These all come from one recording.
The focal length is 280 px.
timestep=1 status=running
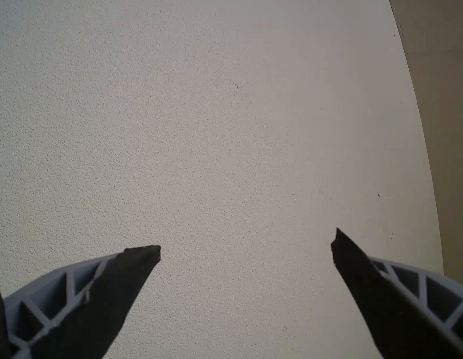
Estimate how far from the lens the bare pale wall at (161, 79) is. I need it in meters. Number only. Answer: 0.478
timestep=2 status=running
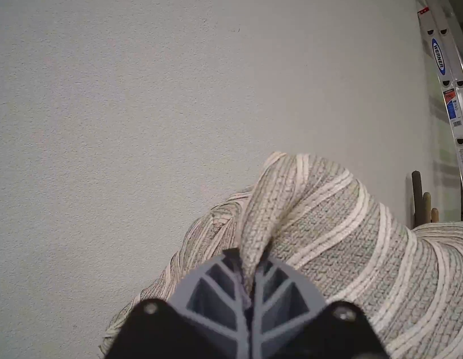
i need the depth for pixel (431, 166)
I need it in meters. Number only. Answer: 1.225
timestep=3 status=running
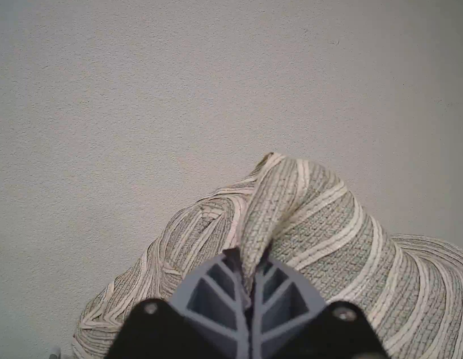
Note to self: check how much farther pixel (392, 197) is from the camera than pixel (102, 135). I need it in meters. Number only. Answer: 0.210
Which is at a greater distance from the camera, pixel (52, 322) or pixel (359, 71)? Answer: pixel (359, 71)
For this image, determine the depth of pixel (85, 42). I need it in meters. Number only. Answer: 0.470
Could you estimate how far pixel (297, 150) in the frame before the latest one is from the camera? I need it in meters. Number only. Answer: 0.741
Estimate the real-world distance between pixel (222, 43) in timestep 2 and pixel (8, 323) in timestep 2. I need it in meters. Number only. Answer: 0.694
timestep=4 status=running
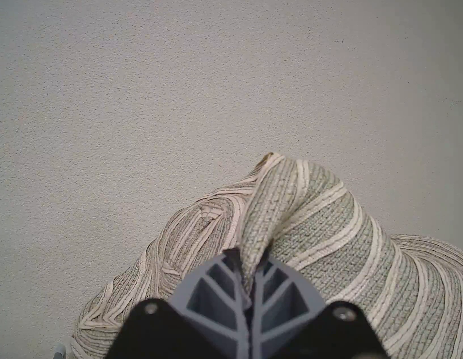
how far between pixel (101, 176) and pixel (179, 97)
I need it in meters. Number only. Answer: 0.205
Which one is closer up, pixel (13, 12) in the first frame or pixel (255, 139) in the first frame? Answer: pixel (13, 12) in the first frame
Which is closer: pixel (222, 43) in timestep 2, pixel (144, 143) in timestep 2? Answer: pixel (144, 143) in timestep 2
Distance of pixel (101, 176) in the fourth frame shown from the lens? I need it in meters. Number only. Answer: 0.486
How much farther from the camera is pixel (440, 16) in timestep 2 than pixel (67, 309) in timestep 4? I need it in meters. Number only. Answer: 0.756
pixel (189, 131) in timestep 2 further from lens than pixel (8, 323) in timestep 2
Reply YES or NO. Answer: YES
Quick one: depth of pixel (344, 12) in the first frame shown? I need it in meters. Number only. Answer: 0.927
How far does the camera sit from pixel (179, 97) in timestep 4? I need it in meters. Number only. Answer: 0.524
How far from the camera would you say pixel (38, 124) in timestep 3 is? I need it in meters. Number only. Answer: 0.450
